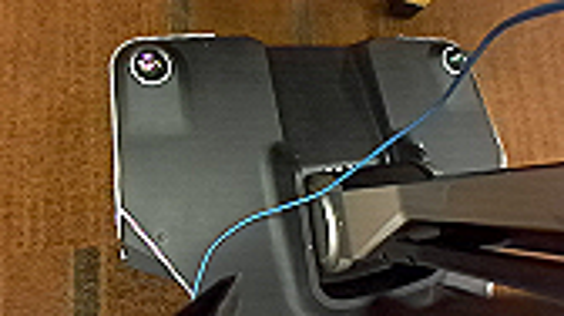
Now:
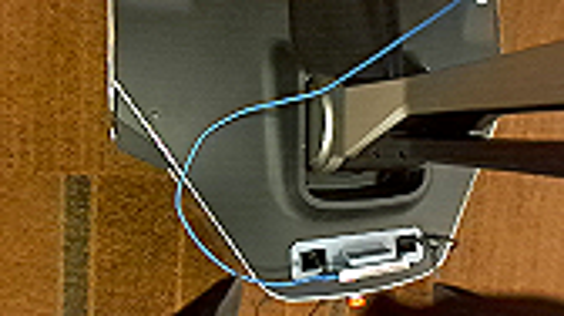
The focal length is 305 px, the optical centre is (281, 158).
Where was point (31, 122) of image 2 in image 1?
[42, 200]
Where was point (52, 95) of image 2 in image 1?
[61, 172]
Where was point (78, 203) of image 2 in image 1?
[88, 276]
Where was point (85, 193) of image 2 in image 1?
[95, 265]
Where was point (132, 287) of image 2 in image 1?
out of view
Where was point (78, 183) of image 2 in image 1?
[88, 255]
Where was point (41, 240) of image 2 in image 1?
out of view
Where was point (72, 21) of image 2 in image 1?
[79, 102]
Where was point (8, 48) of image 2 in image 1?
[21, 133]
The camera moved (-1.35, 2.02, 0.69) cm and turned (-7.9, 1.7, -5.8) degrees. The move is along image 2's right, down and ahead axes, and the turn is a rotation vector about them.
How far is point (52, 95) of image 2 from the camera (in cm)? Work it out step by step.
In image 1: (61, 172)
Lens distortion: small
Without the rotation = (61, 172) rotated by (7.9, -1.7, 5.8) degrees = (47, 106)
Parallax in y = 106 - 95 = 11 px
Pixels from centre = 106 - 158 = -52 px
Depth = (focal length * move down - pixels from centre * move ahead) / parallax = (305 * 2.02 - (-52) * 0.69) / 11 = (616.1 - (-35.88)) / 11 = 651.98 / 11 = 59.3 cm
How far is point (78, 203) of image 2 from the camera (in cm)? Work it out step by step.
In image 1: (88, 276)
Lens distortion: small
Without the rotation = (88, 276) rotated by (7.9, -1.7, 5.8) degrees = (74, 212)
Parallax in y = 212 - 203 = 9 px, too small to triangulate
Depth by eye ~ 62.2 cm
